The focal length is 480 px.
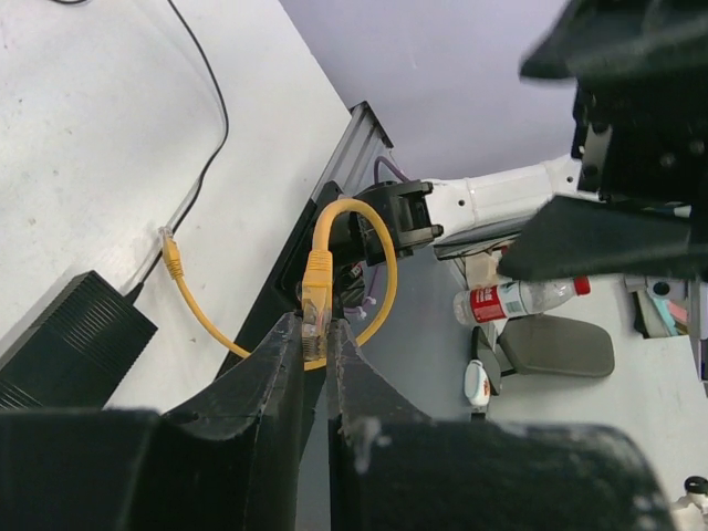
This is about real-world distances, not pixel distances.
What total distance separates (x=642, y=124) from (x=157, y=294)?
35.2cm

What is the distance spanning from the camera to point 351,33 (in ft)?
2.295

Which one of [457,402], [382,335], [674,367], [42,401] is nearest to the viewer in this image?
[42,401]

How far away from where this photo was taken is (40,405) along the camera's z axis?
0.278 m

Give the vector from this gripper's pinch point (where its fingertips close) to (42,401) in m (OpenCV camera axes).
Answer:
(-0.178, 0.064, 0.131)

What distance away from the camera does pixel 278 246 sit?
53.5 cm

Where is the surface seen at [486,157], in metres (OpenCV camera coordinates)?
(0.212, -0.174, 0.785)

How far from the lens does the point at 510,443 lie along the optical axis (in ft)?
0.106

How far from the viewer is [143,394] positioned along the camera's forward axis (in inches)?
14.26

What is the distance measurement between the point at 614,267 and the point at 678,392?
2514 millimetres

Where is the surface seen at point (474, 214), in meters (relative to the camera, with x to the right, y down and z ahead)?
(0.124, -0.053, 0.506)

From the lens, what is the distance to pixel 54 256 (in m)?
0.330

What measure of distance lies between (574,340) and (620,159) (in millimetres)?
2472

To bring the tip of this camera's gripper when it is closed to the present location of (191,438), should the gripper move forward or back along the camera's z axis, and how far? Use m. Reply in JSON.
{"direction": "back", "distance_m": 0.108}

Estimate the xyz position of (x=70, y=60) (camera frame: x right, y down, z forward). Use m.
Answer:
(-0.229, -0.166, 0.374)

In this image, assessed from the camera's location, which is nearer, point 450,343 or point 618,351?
point 450,343

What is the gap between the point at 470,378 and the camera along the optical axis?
2.837 ft

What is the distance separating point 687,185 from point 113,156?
38.9 centimetres

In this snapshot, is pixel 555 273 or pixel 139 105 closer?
pixel 555 273

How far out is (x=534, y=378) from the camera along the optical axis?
258.3 cm

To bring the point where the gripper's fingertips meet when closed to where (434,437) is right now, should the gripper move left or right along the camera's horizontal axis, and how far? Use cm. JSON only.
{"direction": "right", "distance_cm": 1.7}

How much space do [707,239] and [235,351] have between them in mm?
357

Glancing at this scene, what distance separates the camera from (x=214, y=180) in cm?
47.6

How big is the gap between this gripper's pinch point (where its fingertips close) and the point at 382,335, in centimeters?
53.2

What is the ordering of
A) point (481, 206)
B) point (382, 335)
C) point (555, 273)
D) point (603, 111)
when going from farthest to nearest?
point (382, 335)
point (481, 206)
point (603, 111)
point (555, 273)

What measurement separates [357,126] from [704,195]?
1.986 ft
